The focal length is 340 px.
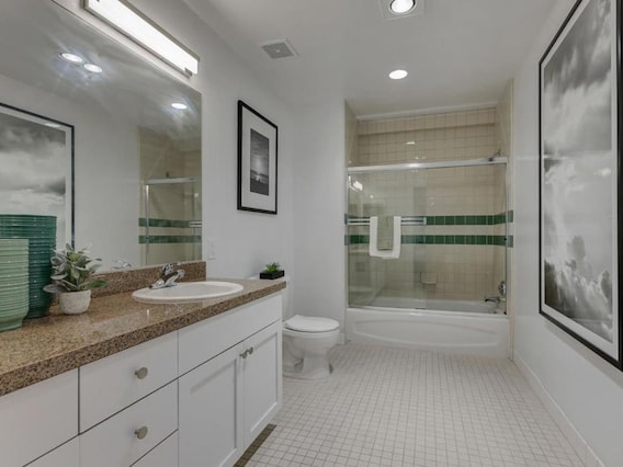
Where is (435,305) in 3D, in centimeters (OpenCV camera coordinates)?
(125, 72, 338)

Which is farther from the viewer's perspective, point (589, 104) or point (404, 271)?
point (404, 271)

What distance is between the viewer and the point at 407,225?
3410mm

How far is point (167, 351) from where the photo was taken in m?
1.07

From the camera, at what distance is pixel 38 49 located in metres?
1.25

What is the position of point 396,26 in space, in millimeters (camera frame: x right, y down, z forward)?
(529, -1284, 2104)

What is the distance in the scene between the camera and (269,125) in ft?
9.49

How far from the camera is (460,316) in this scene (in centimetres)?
299

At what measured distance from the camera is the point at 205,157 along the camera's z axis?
2.10 m

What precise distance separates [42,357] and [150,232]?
1055 millimetres

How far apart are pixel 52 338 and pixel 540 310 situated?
239 cm

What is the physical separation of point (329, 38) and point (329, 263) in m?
1.89

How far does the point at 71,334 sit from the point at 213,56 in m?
1.90

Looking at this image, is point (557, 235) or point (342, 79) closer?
point (557, 235)

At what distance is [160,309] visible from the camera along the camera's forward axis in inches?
47.3

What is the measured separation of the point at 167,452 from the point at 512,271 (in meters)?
2.70

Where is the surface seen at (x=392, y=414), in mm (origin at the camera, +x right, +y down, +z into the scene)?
(469, 1054, 1967)

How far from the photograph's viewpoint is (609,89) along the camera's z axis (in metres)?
1.27

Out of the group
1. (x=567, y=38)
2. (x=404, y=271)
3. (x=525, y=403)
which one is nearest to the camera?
(x=567, y=38)

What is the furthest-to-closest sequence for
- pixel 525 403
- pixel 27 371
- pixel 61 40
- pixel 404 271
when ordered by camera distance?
pixel 404 271
pixel 525 403
pixel 61 40
pixel 27 371

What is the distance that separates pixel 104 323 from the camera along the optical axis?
3.33 feet

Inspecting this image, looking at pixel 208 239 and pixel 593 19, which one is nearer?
pixel 593 19

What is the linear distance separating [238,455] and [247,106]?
2165 mm
